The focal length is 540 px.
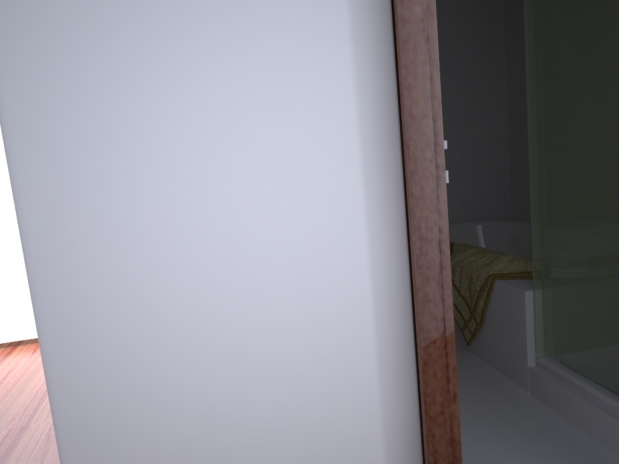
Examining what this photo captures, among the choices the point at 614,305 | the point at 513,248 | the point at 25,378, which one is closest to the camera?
the point at 614,305

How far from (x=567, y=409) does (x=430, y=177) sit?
4.72 ft

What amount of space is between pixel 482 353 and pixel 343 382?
1708 mm

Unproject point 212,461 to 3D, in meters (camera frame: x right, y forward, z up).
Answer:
(-0.20, 1.10, -0.47)

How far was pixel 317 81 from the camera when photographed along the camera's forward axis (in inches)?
41.2

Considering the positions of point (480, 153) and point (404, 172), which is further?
point (480, 153)

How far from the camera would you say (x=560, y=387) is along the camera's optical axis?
2.05 meters

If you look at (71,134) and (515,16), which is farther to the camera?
(515,16)

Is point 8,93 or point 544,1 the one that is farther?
point 544,1

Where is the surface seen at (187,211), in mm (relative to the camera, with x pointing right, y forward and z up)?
(-235, 1028, 40)

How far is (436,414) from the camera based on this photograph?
1.13 m

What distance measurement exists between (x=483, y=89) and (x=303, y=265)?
10.9 ft

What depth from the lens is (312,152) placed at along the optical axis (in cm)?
106

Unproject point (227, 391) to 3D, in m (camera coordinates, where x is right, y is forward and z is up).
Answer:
(-0.17, 1.09, -0.32)

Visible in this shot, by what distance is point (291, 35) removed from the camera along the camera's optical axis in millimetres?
1026

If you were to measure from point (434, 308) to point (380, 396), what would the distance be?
231 mm

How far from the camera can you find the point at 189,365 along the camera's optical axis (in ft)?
3.50

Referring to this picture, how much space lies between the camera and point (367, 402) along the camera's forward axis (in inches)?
45.5

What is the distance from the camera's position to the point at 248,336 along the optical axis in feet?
3.55

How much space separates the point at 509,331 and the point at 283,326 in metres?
1.59

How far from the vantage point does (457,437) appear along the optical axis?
3.79ft

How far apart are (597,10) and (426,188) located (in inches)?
44.7

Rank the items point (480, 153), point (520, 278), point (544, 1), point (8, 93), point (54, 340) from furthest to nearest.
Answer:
point (480, 153) → point (520, 278) → point (544, 1) → point (54, 340) → point (8, 93)
